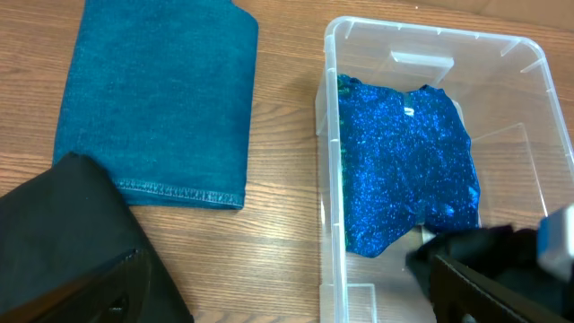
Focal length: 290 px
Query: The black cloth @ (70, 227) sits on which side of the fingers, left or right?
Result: Confirmed: left.
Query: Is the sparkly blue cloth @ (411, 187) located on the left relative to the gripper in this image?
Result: no
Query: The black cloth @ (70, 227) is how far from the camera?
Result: The black cloth @ (70, 227) sits about 296 millimeters away.
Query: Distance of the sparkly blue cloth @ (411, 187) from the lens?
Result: Maybe 369 millimeters.
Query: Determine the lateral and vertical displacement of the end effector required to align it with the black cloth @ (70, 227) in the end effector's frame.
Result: Aligning the claw with the black cloth @ (70, 227) in gripper coordinates takes 224 millimeters left and 118 millimeters down.
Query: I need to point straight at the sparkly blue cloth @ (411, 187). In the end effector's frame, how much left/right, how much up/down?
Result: The in-plane displacement from the gripper axis to the sparkly blue cloth @ (411, 187) amounts to 156 millimeters right and 120 millimeters down.
